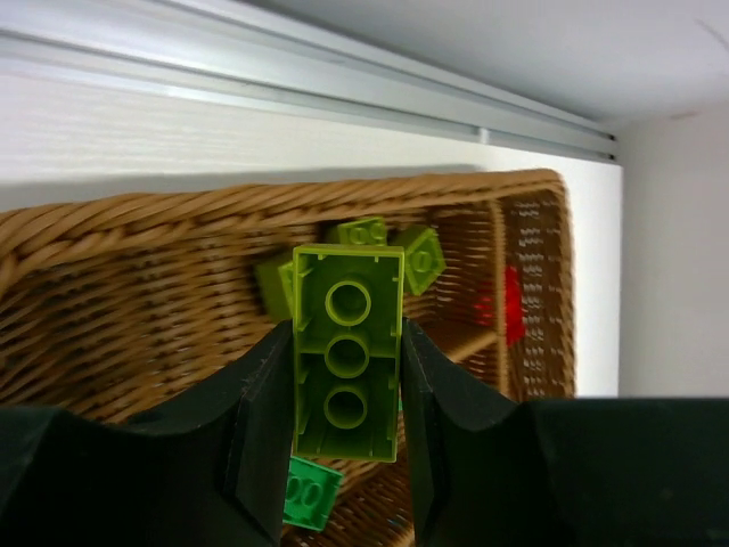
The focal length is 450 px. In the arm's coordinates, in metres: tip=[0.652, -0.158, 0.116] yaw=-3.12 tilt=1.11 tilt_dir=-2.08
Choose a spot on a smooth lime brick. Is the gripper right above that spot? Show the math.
Smooth lime brick: pixel (347, 285)
Spot straight below the gripper: (348, 329)
Offset right in the picture ≈ -0.009 m
Offset up in the picture ≈ 0.015 m
Picture right, in the arm's axes = (cos(yaw), sin(yaw)) = (cos(-3.12), sin(-3.12)) = (-1.000, -0.022)
Picture up, in the arm's axes = (-sin(yaw), cos(yaw)) = (0.022, -1.000)
Move = offset right × picture right + offset up × picture up = -0.009 × (-1.000, -0.022) + 0.015 × (0.022, -1.000) = (0.009, -0.015) m
New position = tip + move = (0.652, -0.158) + (0.009, -0.015) = (0.661, -0.173) m
Distance to move = √(0.009² + (-0.015)²) = 0.017 m
Lined up (within 0.02 m)? 0.017 < 0.02, so yes
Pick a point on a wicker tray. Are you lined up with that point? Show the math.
Wicker tray: pixel (130, 301)
Spot straight below the gripper: (348, 329)
Offset right in the picture ≈ -0.041 m
Offset up in the picture ≈ 0.009 m
Picture right, in the arm's axes = (cos(yaw), sin(yaw)) = (cos(-3.12), sin(-3.12)) = (-1.000, -0.022)
Picture up, in the arm's axes = (-sin(yaw), cos(yaw)) = (0.022, -1.000)
Move = offset right × picture right + offset up × picture up = -0.041 × (-1.000, -0.022) + 0.009 × (0.022, -1.000) = (0.041, -0.008) m
New position = tip + move = (0.652, -0.158) + (0.041, -0.008) = (0.693, -0.166) m
Distance to move = √(0.041² + (-0.008)²) = 0.042 m
Lined up (within 0.02 m)? 0.042 ≥ 0.02, so no
